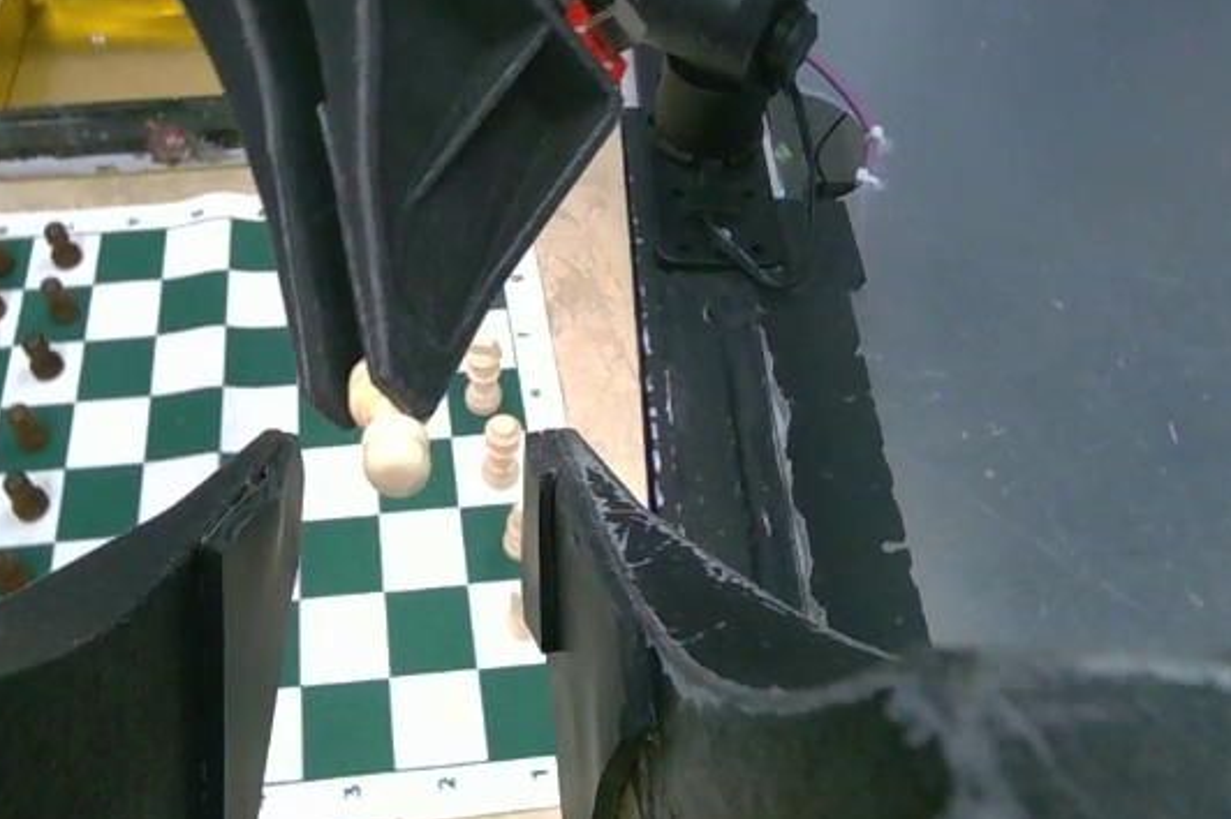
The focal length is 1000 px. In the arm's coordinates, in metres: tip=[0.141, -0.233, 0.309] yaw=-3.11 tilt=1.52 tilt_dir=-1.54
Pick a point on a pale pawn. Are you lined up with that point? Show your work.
Pale pawn: pixel (399, 438)
Going straight down, the gripper lands at: (431, 499)
Gap right in the image ~ -0.006 m
Gap up in the image ~ 0.010 m
Image right, in the arm's axes = (cos(yaw), sin(yaw)) = (cos(-3.11), sin(-3.11)) = (-1.000, -0.032)
Image up, in the arm's axes = (-sin(yaw), cos(yaw)) = (0.032, -1.000)
Move = gap right * image right + gap up * image up = -0.006 * (-1.000, -0.032) + 0.010 * (0.032, -1.000) = (0.006, -0.010) m
New position = tip + move = (0.141, -0.233) + (0.006, -0.010) = (0.147, -0.243) m
Length of the move = sqrt(0.006**2 + (-0.010)**2) = 0.012 m
Lined up (within 0.02 m)? 0.012 < 0.02, so yes
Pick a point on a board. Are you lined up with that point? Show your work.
Board: pixel (410, 718)
Going straight down, the gripper lands at: (431, 499)
Gap right in the image ~ -0.026 m
Gap up in the image ~ 0.046 m (measured parallel to the ground, though from here the point appears below the landing spot)
Image right, in the arm's axes = (cos(yaw), sin(yaw)) = (cos(-3.11), sin(-3.11)) = (-1.000, -0.032)
Image up, in the arm's axes = (-sin(yaw), cos(yaw)) = (0.032, -1.000)
Move = gap right * image right + gap up * image up = -0.026 * (-1.000, -0.032) + 0.046 * (0.032, -1.000) = (0.027, -0.045) m
New position = tip + move = (0.141, -0.233) + (0.027, -0.045) = (0.168, -0.278) m
Length of the move = sqrt(0.027**2 + (-0.045)**2) = 0.052 m
Lined up (within 0.02 m)? 0.052 >= 0.02, so no
